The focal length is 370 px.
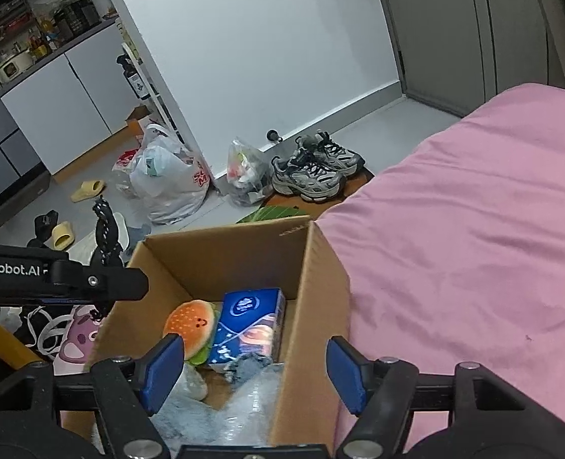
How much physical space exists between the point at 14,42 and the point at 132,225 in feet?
5.795

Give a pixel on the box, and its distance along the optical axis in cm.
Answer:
[319,282], 23.3 cm

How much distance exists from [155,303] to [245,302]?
0.078 meters

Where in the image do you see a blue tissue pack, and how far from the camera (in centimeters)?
(251, 323), 28.9 centimeters

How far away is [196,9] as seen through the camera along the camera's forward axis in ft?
3.298

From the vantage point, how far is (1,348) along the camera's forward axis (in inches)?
27.23

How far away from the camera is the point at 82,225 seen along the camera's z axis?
156.3cm

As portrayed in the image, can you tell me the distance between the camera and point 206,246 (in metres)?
0.293

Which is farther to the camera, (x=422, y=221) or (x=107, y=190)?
(x=107, y=190)

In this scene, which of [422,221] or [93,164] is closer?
[422,221]

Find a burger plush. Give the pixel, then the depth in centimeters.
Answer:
(191, 325), 29.3 centimeters

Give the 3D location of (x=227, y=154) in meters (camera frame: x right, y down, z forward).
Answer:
(-0.177, -0.248, 1.211)

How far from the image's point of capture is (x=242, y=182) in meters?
1.195

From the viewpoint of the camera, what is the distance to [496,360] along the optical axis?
0.223 metres

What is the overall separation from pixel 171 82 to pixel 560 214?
1106 millimetres

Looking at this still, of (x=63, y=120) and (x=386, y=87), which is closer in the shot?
(x=386, y=87)

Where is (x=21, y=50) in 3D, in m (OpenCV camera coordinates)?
(-1.625, -1.186, 1.770)

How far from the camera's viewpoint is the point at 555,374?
195 millimetres

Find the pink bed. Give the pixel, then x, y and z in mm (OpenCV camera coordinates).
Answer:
[495, 247], at (187, 13, 292)

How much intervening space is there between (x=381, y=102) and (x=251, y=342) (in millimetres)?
1427

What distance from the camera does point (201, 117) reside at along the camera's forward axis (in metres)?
1.194
